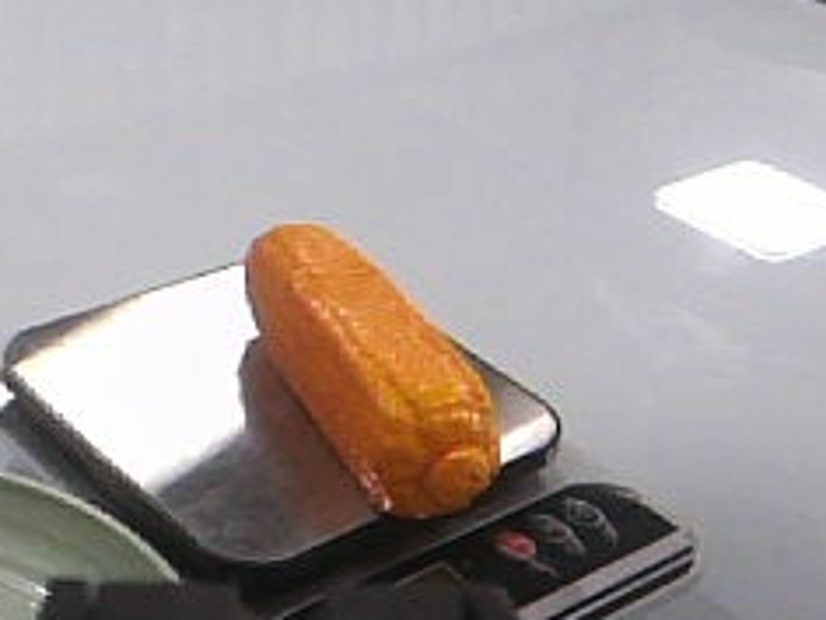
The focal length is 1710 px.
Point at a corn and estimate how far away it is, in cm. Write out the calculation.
Location: (390, 387)
Endpoints: (309, 410), (428, 323)
Apparent span = √((428 − 309)² + (410 − 323)²) = 147 px
Physical span ≈ 4.3 cm
Distance from the camera = focal length × physical span / apparent span = 1710 × 4.3 / 147 = 50.0 cm
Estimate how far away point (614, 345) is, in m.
0.652
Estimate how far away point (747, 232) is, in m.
0.744
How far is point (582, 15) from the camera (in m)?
0.963
